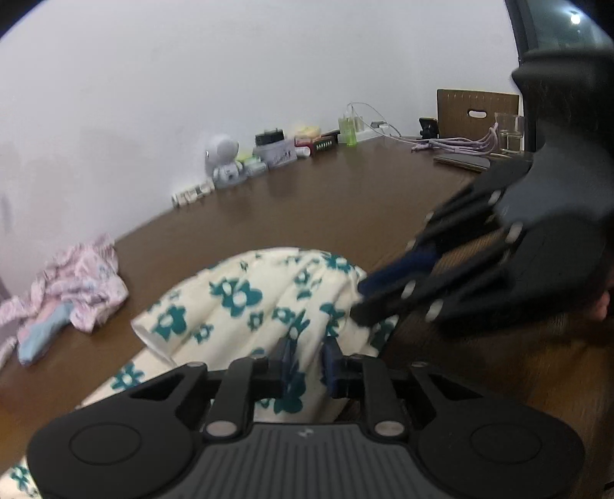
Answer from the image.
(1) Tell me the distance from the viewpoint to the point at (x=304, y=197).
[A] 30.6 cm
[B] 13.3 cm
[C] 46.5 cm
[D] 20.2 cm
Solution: C
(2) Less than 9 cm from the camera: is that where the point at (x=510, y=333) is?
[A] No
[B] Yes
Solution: A
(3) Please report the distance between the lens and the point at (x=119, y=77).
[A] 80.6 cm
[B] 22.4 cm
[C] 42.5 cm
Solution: C
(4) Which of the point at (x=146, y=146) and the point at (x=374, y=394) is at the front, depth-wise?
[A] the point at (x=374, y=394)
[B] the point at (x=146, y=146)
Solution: A
